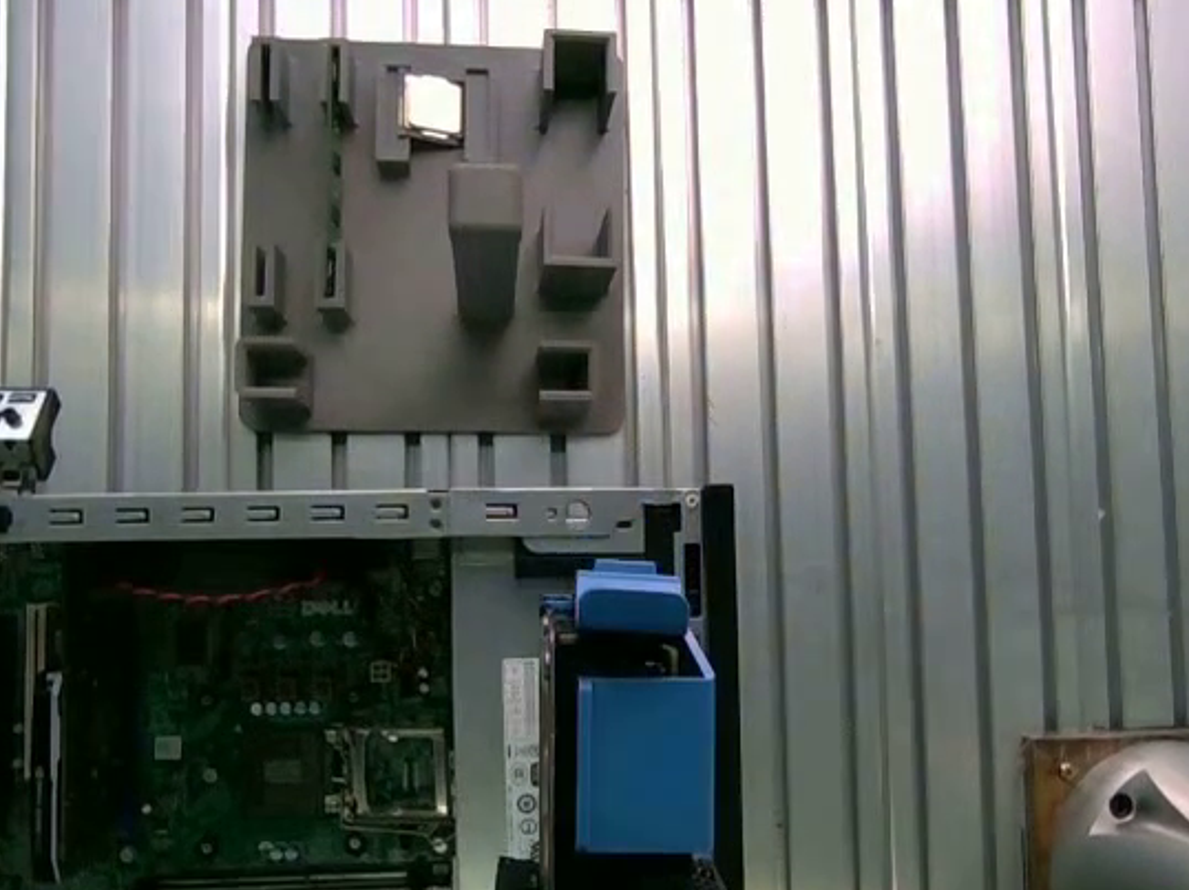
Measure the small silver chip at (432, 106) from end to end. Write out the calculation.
True size ≈ 3.6 cm
Endpoints: (432, 76), (432, 142)
Size in the image = 142 - 76 = 66 px
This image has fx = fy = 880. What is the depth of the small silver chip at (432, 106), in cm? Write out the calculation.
Distance = focal length · true size / size in the image = 880 · 3.6 / 66 = 48.0 cm
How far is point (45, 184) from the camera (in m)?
0.468
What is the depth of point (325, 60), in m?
0.469
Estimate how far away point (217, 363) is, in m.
0.469
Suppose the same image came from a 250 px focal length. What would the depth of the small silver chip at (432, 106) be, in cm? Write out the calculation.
Distance = focal length · true size / size in the image = 250 · 3.6 / 66 = 13.6 cm
